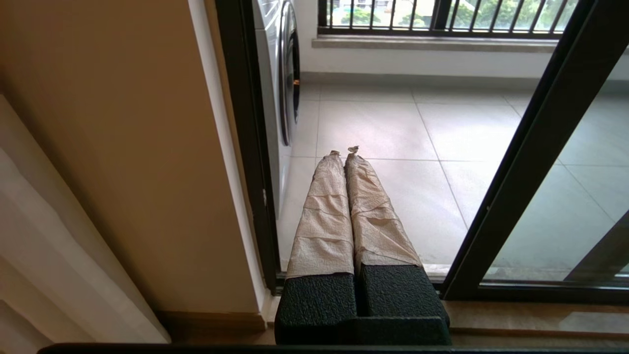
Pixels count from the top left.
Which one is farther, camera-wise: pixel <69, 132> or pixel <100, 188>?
Pixel <100, 188>
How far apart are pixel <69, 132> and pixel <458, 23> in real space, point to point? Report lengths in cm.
Roughly 222.5 cm
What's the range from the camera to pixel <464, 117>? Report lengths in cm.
Roughly 185.5 cm
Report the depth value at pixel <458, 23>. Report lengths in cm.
Roughly 203.3 cm
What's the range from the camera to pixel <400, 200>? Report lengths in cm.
Roughly 137.0 cm
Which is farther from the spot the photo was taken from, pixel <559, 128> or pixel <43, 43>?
Pixel <559, 128>
